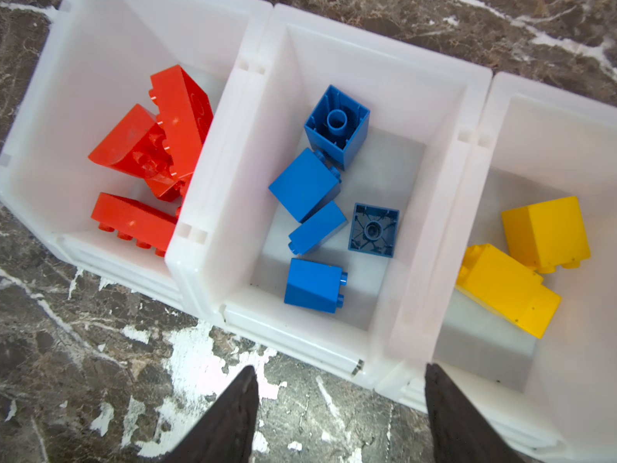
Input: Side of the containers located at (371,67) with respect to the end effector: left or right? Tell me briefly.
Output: Right for the containers located at (371,67).
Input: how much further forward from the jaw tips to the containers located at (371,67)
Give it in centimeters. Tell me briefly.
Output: Still 10.6 centimetres.
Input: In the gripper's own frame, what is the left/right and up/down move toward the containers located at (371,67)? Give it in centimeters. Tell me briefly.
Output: Move 2.0 centimetres right and 9.8 centimetres up.
